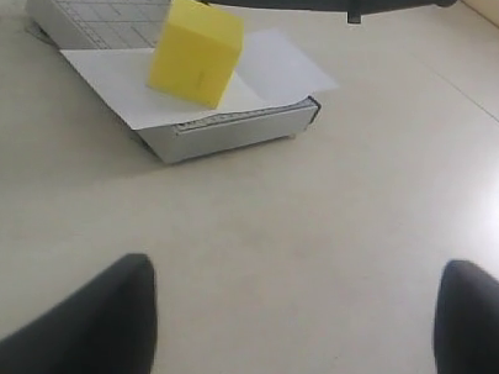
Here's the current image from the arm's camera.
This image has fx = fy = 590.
Straight-line range from the fingertips to the bright yellow matte cube at (200, 46): 0.37 metres.
